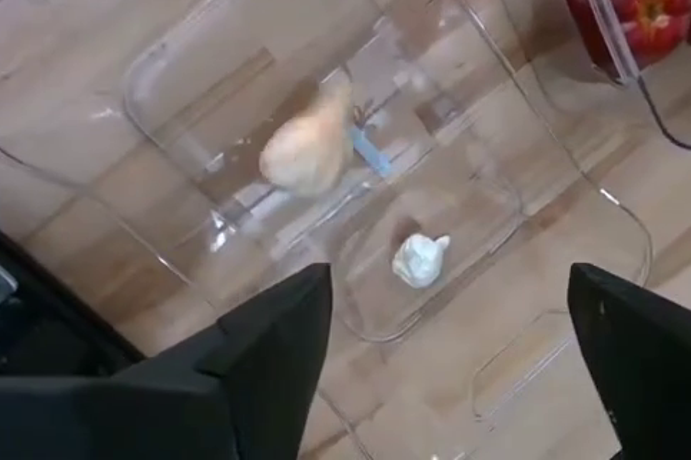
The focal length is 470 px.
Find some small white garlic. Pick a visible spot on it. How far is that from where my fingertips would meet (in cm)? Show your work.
Where the fingertips would meet: pixel (456, 287), depth ≈ 11.0 cm
Small white garlic: pixel (415, 262), depth ≈ 28.6 cm
Forward = object depth - fingertip depth = 28.6 - 11.0 = 17.6 cm
Right of the fingertips ≈ -0.9 cm
Down from the fingertips ≈ 1.5 cm
Distance = √(forward² + right² + down²) = √(17.6² + (-0.9)² + 1.5²) = 17.7 cm
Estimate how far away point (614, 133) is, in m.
0.326
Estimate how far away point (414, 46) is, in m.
0.278
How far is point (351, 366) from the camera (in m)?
0.314
